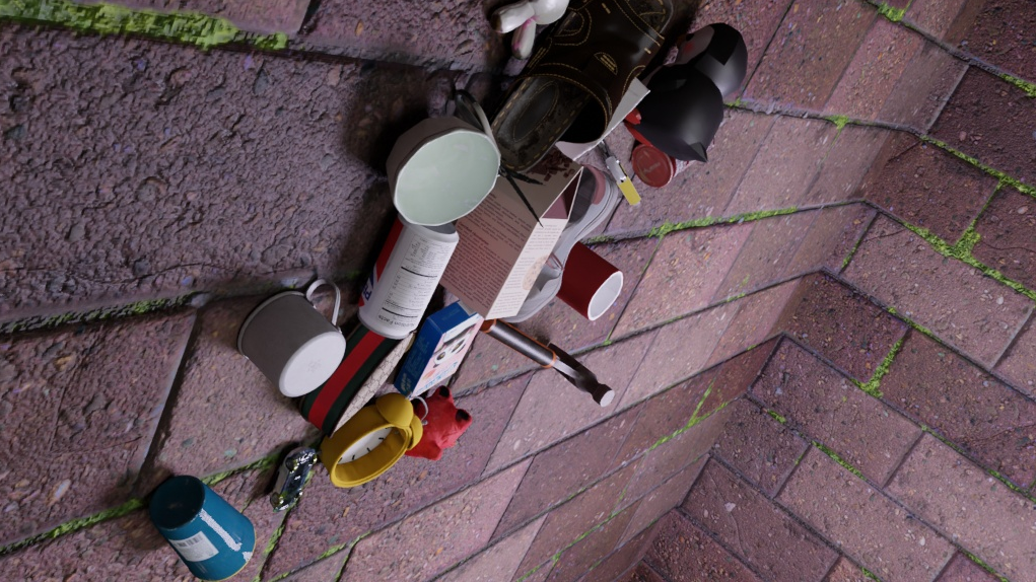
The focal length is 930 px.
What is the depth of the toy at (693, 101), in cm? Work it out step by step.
Opposite edges: (726, 23), (662, 152)
Actual span across the view ≈ 19.2 cm
Apparent span = √((726 - 662)² + (152 - 23)²) = 144 px
Depth = focal length · actual span / apparent span = 930 · 19.2 / 144 = 124.0 cm
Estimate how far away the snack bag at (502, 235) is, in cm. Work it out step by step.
Opposite edges: (554, 152), (467, 309)
Actual span across the view ≈ 21.2 cm
Apparent span = √((554 - 467)² + (309 - 152)²) = 179 px
Depth = focal length · actual span / apparent span = 930 · 21.2 / 179 = 110.1 cm
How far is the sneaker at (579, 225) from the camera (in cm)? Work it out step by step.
Opposite edges: (600, 170), (523, 321)
Actual span across the view ≈ 21.6 cm
Apparent span = √((600 - 523)² + (321 - 170)²) = 169 px
Depth = focal length · actual span / apparent span = 930 · 21.6 / 169 = 118.9 cm
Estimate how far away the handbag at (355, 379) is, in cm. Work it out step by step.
Opposite edges: (402, 338), (327, 435)
Actual span across the view ≈ 14.2 cm
Apparent span = √((402 - 327)² + (435 - 338)²) = 123 px
Depth = focal length · actual span / apparent span = 930 · 14.2 / 123 = 107.4 cm
